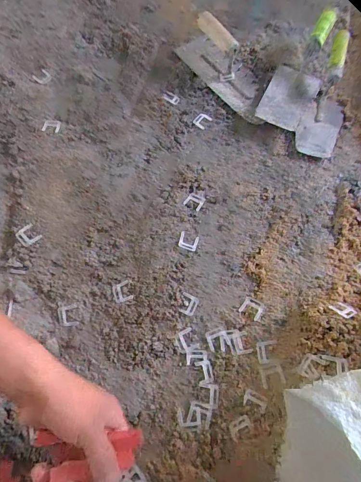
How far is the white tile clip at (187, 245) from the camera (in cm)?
52.1
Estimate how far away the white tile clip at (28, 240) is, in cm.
50.8
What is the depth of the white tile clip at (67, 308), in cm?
48.1
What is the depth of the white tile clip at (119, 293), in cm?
49.5
